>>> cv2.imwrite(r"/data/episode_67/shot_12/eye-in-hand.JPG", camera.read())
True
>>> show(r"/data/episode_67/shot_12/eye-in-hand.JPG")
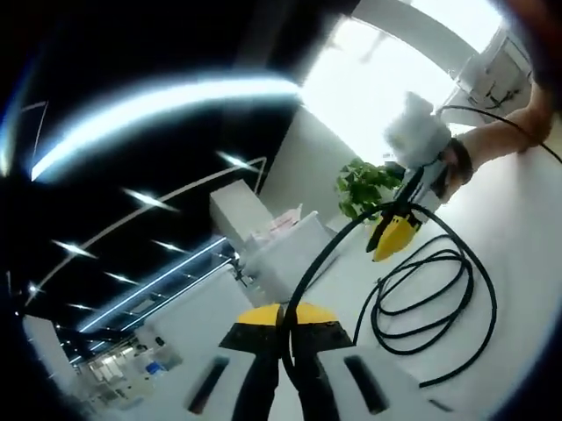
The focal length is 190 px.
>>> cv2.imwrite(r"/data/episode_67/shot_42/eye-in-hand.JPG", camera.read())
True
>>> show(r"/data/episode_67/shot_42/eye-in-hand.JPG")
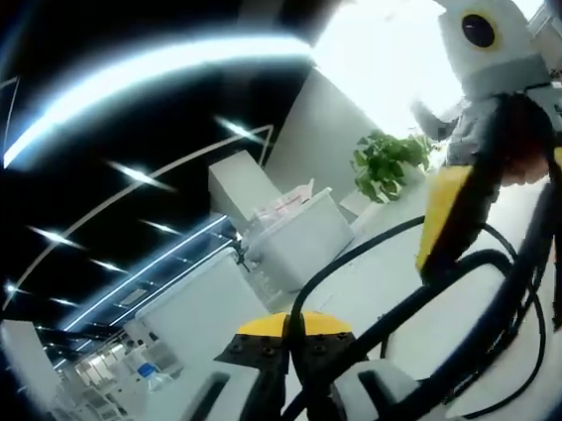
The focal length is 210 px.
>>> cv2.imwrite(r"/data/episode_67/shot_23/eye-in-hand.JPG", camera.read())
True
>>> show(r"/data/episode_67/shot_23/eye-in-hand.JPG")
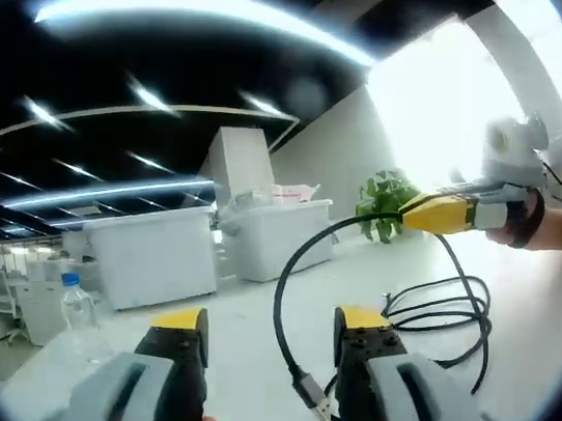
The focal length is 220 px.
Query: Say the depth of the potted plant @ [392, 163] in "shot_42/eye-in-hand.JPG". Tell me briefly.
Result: Approximately 778mm.
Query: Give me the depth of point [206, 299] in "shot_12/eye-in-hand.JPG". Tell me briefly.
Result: Close to 559mm.
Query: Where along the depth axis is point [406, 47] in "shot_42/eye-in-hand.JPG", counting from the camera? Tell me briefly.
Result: Approximately 1435mm.
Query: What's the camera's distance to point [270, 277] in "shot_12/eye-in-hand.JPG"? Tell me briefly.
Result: About 701mm.
